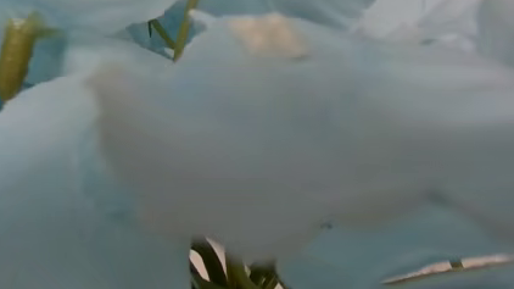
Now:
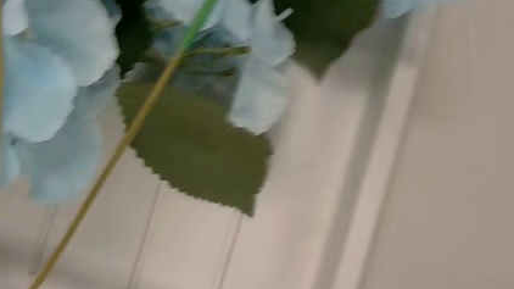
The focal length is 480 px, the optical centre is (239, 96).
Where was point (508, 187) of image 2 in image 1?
out of view
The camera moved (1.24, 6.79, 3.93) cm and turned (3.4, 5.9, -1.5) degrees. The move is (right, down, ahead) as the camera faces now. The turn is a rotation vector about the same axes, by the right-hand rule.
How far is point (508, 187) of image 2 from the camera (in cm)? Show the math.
Match in image 1: out of view, so can't triangulate
Estimated depth ≈ 28.4 cm
